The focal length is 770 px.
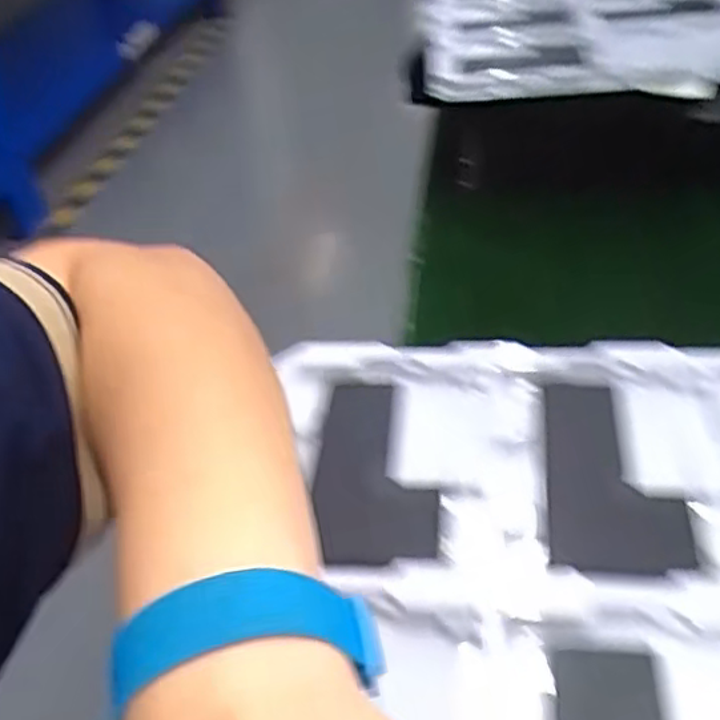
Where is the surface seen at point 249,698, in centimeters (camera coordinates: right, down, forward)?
(-2.3, 7.0, 16.3)

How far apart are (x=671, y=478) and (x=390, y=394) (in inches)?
5.28

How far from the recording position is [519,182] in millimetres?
641

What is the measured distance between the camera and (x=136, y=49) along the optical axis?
2506mm

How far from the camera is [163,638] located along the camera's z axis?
18.0 centimetres

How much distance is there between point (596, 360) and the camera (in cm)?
37.1

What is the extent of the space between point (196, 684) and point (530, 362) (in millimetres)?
249

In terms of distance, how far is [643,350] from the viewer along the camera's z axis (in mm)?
371

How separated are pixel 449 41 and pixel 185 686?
2.042 ft

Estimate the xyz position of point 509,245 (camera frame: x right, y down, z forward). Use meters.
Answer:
(0.138, -0.106, 0.711)

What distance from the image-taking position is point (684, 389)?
1.183 feet

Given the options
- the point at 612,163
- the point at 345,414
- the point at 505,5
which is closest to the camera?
the point at 345,414

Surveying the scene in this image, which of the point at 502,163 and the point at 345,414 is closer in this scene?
the point at 345,414

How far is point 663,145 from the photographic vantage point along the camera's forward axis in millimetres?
588

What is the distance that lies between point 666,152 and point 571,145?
0.236 feet

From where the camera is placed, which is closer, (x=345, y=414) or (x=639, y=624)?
(x=639, y=624)

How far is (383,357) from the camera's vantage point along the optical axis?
15.30 inches

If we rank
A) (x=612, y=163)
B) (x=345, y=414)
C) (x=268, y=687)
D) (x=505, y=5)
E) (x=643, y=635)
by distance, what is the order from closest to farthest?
(x=268, y=687) → (x=643, y=635) → (x=345, y=414) → (x=612, y=163) → (x=505, y=5)

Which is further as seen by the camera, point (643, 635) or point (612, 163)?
point (612, 163)

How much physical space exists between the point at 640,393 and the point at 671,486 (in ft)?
0.17

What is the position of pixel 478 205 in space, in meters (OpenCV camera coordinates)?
(0.105, -0.137, 0.682)

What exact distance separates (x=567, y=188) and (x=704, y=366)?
308mm

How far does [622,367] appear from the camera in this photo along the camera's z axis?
36.8cm
